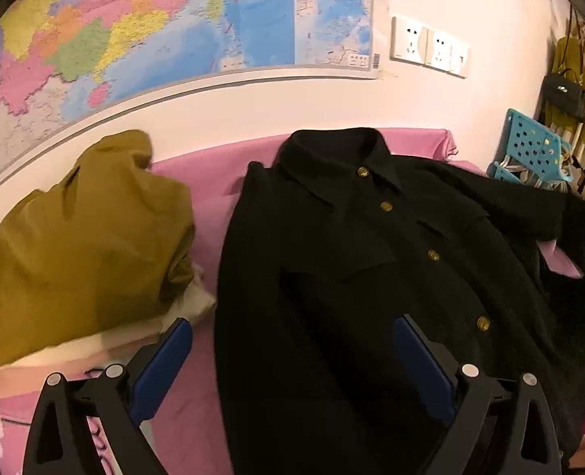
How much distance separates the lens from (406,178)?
325mm

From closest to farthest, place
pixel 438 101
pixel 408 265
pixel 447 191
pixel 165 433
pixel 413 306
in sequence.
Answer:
pixel 165 433 → pixel 413 306 → pixel 408 265 → pixel 447 191 → pixel 438 101

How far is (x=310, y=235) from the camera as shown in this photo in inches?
9.61

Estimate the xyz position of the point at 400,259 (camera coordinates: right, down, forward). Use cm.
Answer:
(10.6, 2.2, 22.6)

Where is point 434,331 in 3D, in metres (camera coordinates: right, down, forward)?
(0.120, 0.078, 0.171)

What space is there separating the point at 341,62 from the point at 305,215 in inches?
10.54

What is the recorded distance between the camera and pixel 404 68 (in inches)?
13.68

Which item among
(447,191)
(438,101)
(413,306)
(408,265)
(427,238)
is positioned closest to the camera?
(413,306)

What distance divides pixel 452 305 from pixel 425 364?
6.06 inches

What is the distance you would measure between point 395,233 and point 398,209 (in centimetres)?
4.6

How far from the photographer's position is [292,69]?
303 millimetres

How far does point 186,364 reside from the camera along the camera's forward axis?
0.159m

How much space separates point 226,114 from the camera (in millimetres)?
317

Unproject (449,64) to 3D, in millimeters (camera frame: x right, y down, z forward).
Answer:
(345, -378, 353)

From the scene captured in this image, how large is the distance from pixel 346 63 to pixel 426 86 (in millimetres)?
207

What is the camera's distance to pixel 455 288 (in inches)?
7.93

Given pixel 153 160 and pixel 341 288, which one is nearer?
pixel 341 288

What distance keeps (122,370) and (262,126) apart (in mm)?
362

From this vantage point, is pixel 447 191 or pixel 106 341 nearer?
pixel 106 341

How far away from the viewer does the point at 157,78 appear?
238mm

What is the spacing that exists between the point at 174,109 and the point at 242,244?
0.227 meters

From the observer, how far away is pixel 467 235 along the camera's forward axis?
25.3cm

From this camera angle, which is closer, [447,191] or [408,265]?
[408,265]
